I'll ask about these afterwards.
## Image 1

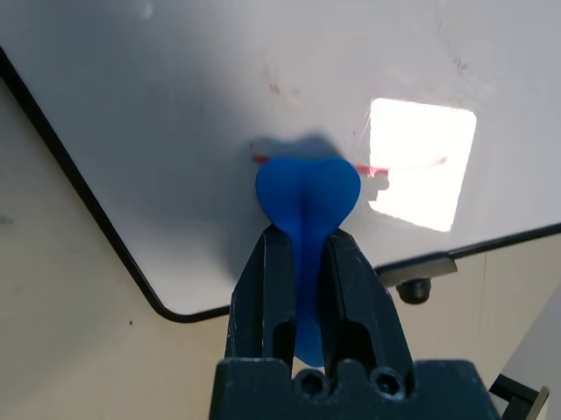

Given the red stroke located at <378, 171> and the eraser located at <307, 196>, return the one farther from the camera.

the red stroke

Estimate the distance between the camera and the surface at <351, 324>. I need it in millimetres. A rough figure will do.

approximately 80 mm

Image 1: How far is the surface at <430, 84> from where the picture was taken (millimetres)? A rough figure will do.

approximately 121 mm

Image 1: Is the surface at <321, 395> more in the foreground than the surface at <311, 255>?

yes

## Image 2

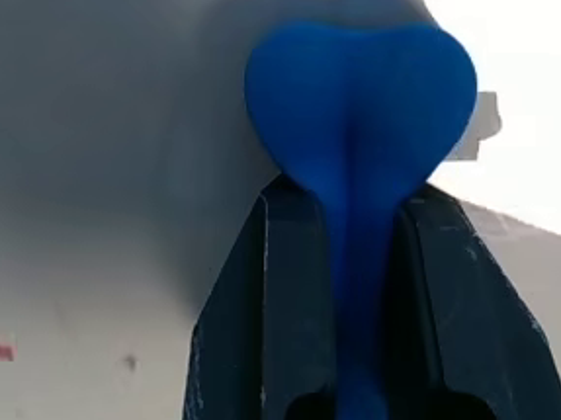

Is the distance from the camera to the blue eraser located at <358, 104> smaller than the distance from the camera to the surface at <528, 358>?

no

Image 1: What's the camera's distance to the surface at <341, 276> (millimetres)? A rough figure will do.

approximately 93 mm

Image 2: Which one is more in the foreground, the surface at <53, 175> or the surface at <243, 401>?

the surface at <243, 401>

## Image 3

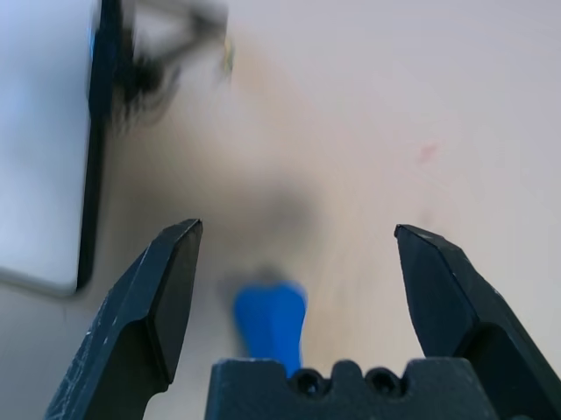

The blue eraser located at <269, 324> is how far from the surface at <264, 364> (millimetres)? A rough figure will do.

approximately 76 mm

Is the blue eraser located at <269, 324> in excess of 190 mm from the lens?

no

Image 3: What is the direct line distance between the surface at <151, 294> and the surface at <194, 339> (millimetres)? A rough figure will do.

approximately 78 mm

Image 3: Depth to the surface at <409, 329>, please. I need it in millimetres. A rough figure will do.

approximately 147 mm

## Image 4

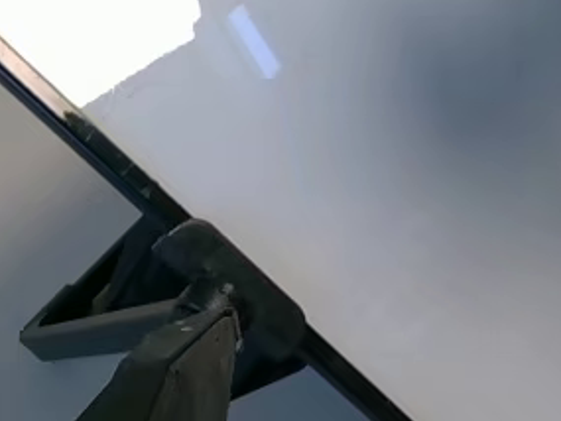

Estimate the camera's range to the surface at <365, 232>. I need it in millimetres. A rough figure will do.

approximately 192 mm

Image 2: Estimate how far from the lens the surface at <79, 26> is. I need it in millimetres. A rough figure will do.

approximately 132 mm

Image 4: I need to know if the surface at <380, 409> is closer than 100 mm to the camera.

no

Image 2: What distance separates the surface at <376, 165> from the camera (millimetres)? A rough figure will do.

approximately 114 mm

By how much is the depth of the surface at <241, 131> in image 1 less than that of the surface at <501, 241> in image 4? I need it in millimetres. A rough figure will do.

92 mm

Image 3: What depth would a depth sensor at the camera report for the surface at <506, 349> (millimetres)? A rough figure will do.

approximately 74 mm

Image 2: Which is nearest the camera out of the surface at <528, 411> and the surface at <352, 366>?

the surface at <528, 411>

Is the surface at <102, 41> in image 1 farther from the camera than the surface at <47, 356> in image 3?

no

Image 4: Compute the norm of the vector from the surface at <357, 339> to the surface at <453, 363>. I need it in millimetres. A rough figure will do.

approximately 30 mm

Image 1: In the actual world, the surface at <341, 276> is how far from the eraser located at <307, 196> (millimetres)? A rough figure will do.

approximately 29 mm

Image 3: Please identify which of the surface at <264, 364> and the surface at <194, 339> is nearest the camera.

the surface at <264, 364>

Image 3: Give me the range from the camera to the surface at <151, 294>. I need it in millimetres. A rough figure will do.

approximately 78 mm

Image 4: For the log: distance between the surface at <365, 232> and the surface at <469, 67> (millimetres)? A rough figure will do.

approximately 71 mm

